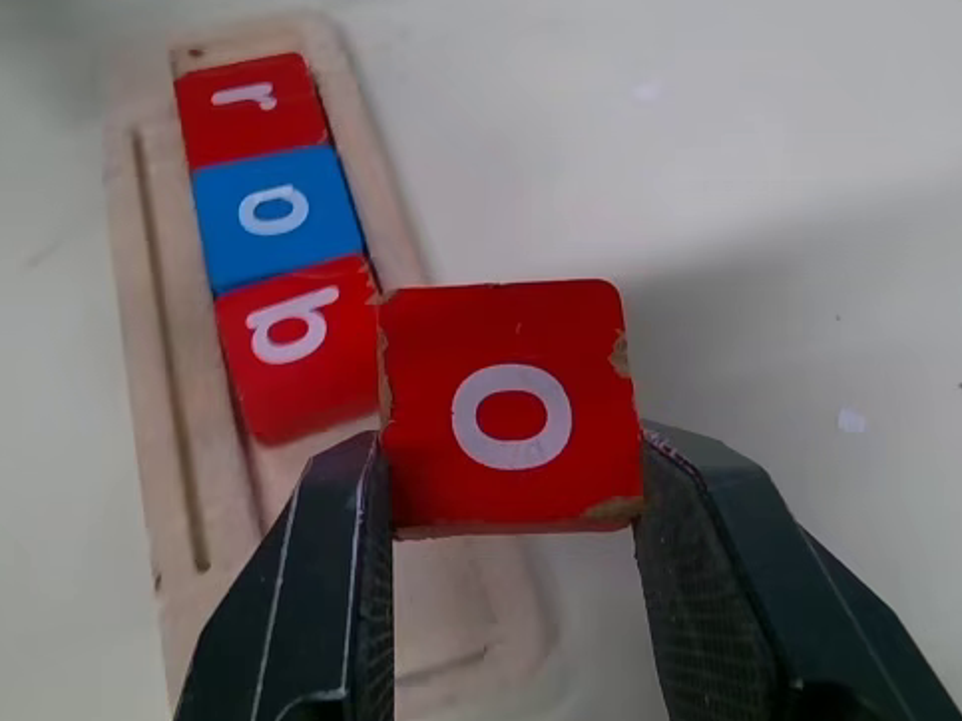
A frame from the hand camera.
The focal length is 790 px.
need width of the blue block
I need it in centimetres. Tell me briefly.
Close to 3.2 cm.
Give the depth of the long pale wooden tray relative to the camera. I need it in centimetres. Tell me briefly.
Roughly 13.1 cm.
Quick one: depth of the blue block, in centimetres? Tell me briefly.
I'd say 16.5 cm.
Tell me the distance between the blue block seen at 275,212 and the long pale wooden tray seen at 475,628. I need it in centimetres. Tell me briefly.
I get 9.4 cm.
